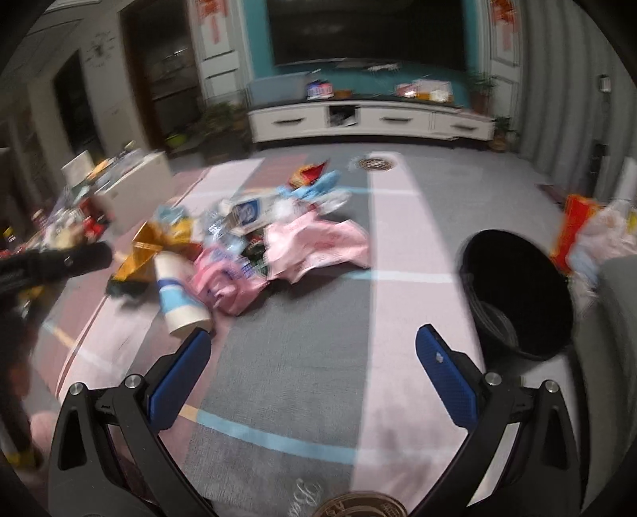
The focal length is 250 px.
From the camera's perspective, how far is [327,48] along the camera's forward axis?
1.429 m

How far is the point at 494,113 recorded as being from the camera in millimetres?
1577

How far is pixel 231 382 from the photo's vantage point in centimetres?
20.6

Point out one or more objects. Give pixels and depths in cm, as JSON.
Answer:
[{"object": "milk carton", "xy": [249, 212], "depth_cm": 30.3}, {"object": "pink bag", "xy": [315, 247], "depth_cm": 26.6}, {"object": "black bin", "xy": [517, 290], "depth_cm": 33.0}, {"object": "white TV cabinet", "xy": [370, 119], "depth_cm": 164.0}]

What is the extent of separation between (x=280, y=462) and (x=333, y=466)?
0.044m

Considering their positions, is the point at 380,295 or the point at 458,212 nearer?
the point at 380,295

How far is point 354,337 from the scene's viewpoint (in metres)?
0.234

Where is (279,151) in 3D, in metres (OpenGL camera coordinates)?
(-0.291, 0.861, -1.830)

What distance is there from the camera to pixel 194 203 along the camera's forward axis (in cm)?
47.3

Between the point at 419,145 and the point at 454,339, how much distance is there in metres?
2.011

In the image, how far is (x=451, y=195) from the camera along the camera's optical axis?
3.925 ft

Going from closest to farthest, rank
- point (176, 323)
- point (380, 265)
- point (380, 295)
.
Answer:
point (176, 323), point (380, 295), point (380, 265)

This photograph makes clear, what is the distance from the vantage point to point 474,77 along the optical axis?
54.06 inches

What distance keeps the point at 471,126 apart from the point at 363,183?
1881 millimetres

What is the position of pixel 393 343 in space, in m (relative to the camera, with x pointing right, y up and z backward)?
(0.078, -0.085, -0.223)

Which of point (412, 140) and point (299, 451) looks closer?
point (299, 451)

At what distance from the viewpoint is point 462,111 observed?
1504mm

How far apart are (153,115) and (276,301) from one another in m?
3.142
